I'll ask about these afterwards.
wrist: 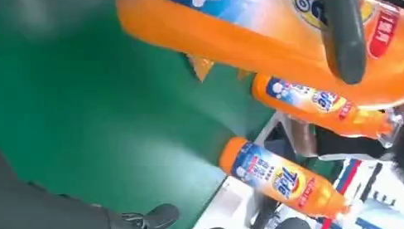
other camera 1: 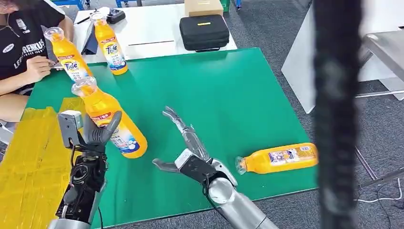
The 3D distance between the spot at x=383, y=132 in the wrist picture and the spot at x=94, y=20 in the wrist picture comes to 551 mm.
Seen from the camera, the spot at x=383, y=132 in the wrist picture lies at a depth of 663 mm.
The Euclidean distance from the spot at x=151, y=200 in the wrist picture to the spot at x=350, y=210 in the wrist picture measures 389 mm.
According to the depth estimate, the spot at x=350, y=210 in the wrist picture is 680 mm from the camera.
